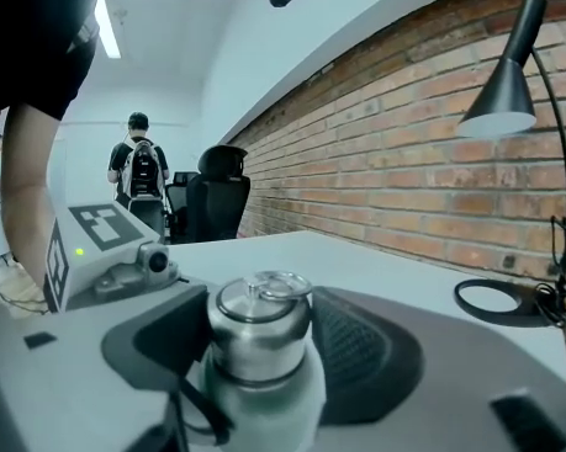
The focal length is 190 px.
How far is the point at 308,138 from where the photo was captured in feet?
2.533

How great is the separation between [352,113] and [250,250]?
570mm

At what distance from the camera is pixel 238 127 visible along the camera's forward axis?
4.209 feet

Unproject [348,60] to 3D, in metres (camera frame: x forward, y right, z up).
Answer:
(0.510, 0.261, 0.580)

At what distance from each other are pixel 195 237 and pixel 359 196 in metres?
0.753

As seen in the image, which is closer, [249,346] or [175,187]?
[249,346]

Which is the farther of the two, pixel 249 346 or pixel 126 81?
pixel 126 81

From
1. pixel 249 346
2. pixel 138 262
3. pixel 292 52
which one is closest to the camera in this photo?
pixel 249 346

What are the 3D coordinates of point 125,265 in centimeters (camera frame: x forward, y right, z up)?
(11.5, -11.9, -3.5)

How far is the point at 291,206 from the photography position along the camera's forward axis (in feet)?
3.085

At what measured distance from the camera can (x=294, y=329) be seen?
88 mm

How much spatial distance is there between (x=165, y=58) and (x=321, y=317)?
3.773 m

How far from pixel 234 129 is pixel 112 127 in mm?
2763

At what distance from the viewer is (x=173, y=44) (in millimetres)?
1655

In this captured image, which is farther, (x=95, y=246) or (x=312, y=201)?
(x=312, y=201)

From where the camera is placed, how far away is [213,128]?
1854 millimetres

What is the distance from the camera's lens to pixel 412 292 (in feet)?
1.084

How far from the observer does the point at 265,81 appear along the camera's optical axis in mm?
765

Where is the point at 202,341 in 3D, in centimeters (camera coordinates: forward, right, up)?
(9.0, -4.1, -6.4)

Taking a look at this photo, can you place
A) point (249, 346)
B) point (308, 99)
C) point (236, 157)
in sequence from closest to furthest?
point (249, 346), point (308, 99), point (236, 157)

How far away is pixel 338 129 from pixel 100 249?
73.1 cm

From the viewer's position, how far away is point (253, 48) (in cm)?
82.1

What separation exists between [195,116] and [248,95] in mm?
2600
